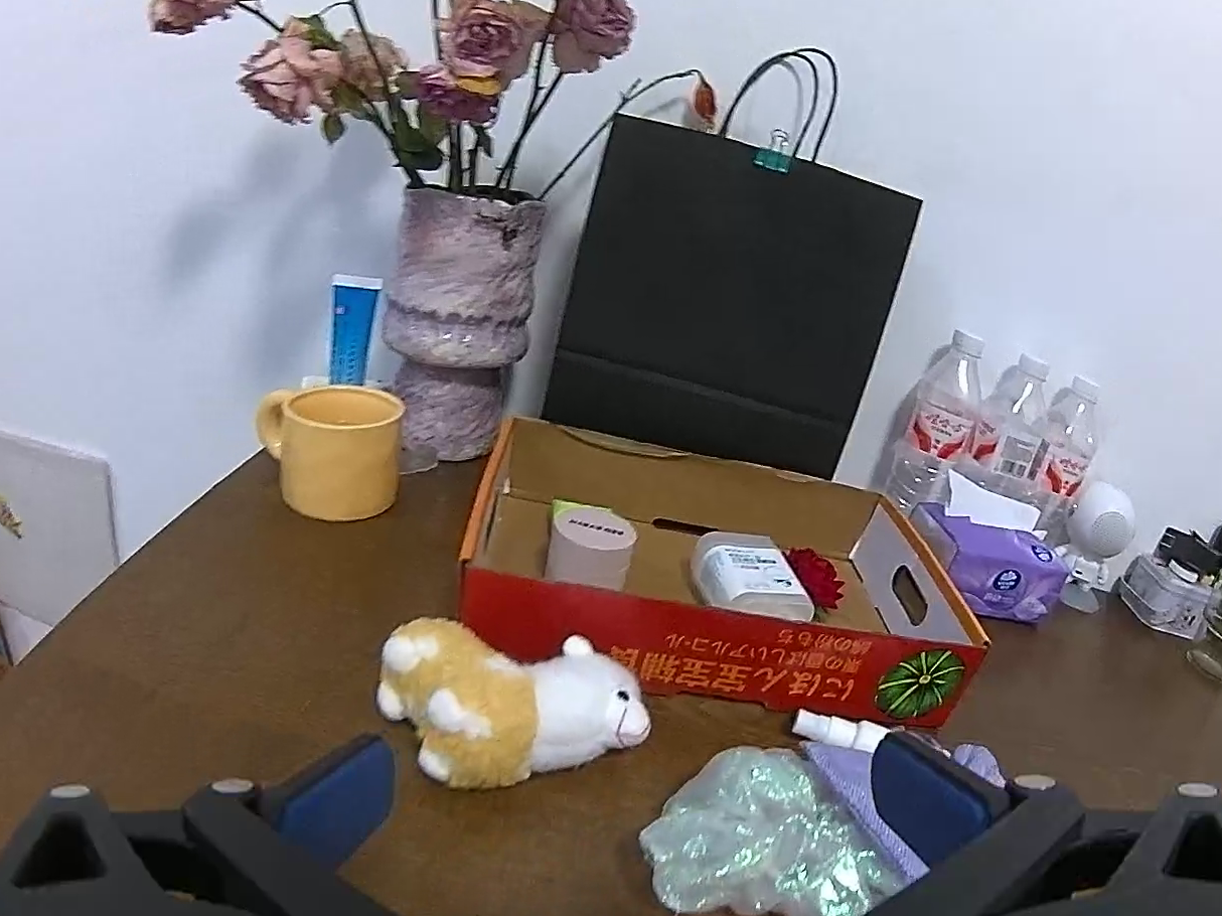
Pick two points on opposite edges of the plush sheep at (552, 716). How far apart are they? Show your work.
True size ≈ 13.9 cm
Edges: (378, 694), (649, 729)
Apparent size = √((649 - 378)² + (729 - 694)²) = 273 px
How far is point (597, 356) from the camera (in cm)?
59.3
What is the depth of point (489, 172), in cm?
63.2
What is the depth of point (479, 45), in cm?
40.5
